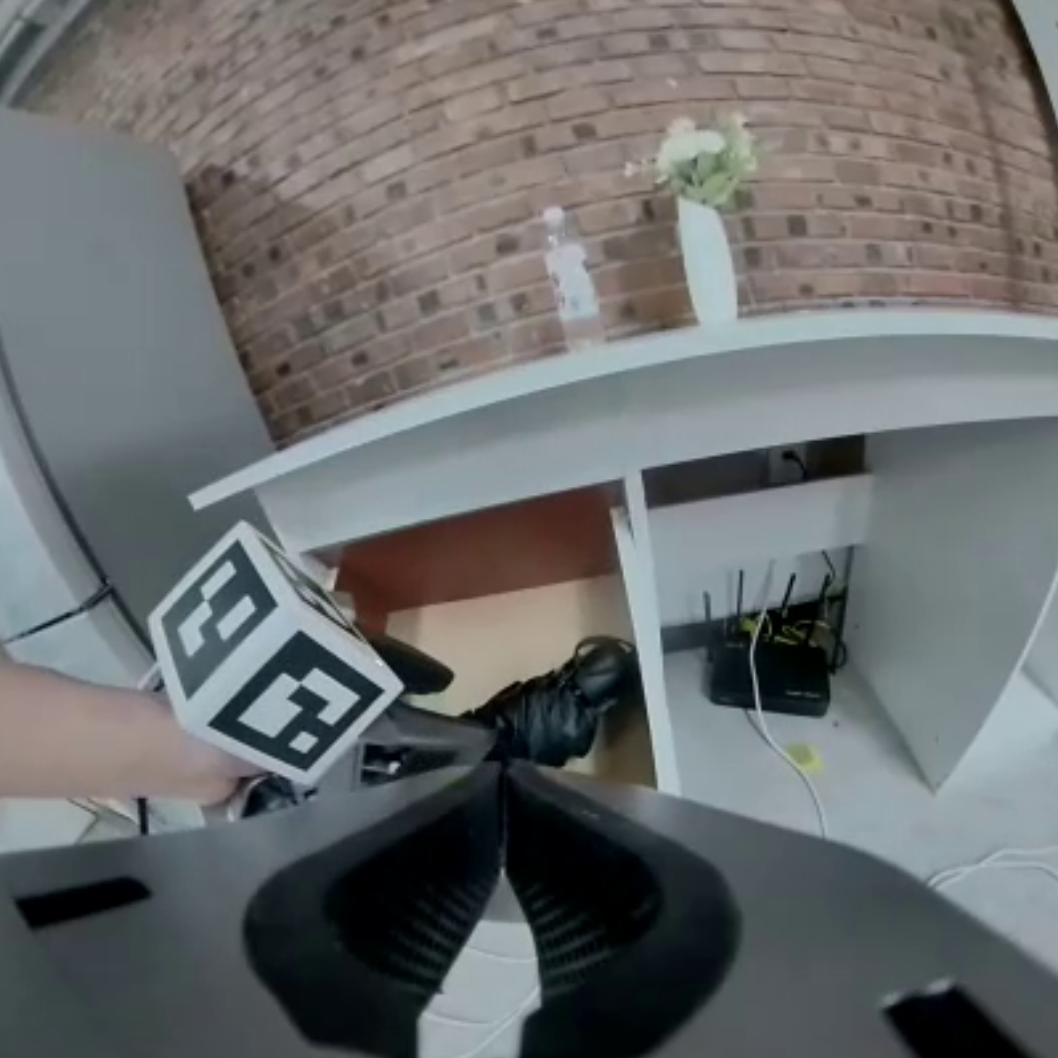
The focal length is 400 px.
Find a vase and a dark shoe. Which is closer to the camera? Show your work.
Vase: pixel (709, 263), depth ≈ 47.2 cm
Dark shoe: pixel (544, 722), depth ≈ 27.5 cm
Compare the depths: 27.5 < 47.2
Closer: dark shoe
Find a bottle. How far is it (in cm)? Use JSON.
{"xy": [568, 261], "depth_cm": 50.5}
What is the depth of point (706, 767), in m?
0.665
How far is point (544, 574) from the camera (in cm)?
39.5
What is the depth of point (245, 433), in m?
0.702
